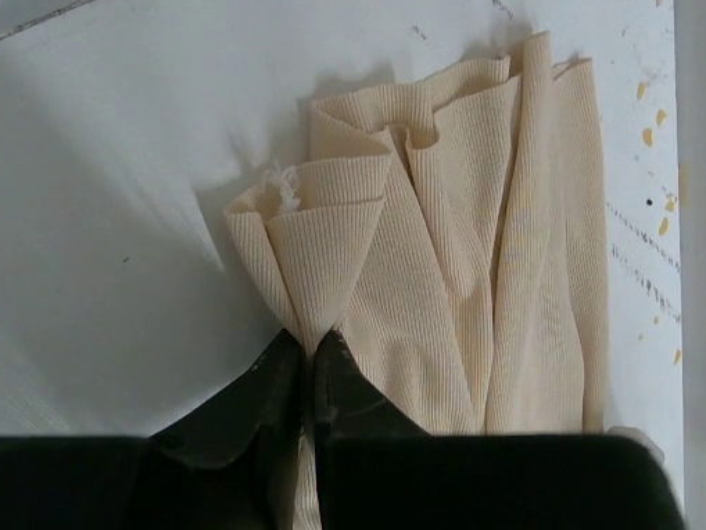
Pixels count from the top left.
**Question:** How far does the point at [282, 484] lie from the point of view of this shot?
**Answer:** Around 0.086 meters

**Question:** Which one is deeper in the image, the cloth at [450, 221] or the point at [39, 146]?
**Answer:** The cloth at [450, 221]

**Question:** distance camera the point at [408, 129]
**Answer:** Around 0.152 meters

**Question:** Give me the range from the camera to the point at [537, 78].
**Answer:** Around 0.174 meters

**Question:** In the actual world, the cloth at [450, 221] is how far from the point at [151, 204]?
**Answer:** Around 0.083 meters

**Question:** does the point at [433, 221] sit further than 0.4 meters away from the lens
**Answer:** Nope

